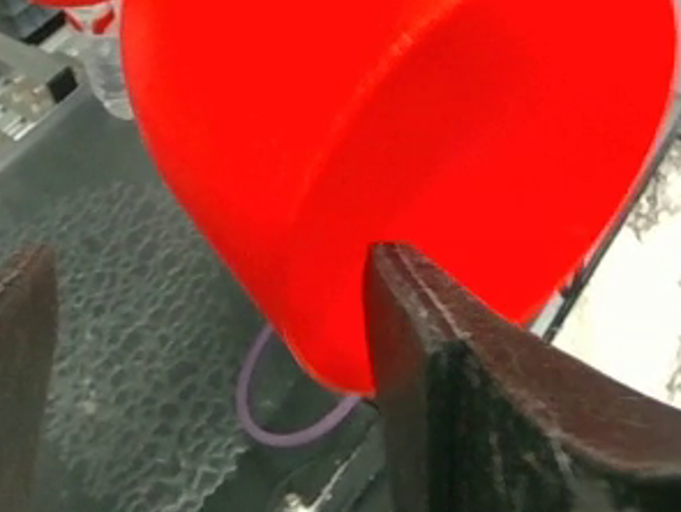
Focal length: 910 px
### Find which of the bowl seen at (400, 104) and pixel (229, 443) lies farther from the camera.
pixel (229, 443)

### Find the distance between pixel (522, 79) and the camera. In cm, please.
about 17 cm

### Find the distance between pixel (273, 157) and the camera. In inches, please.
about 5 in

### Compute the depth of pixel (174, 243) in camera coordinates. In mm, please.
about 743 mm

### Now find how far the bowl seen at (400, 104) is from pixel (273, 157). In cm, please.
about 6 cm

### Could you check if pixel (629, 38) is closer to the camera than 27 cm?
yes

